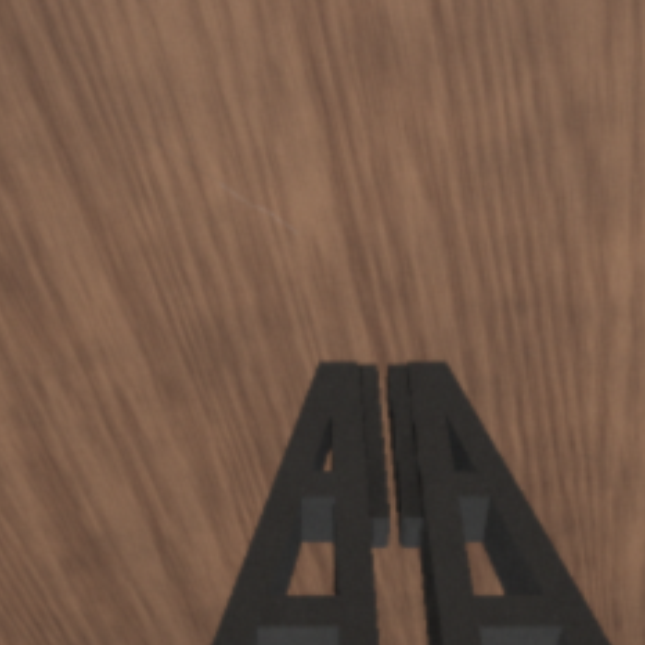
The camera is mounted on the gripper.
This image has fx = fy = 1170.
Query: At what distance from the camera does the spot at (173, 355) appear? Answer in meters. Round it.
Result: Estimated at 0.50 m.
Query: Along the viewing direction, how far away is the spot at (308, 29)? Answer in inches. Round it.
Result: 16 in, roughly.
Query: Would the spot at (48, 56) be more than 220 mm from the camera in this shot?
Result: Yes
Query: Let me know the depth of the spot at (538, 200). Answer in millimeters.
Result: That's 456 mm.
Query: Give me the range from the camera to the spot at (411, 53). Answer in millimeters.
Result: 411 mm.
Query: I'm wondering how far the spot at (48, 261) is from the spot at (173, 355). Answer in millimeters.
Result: My estimate is 70 mm.
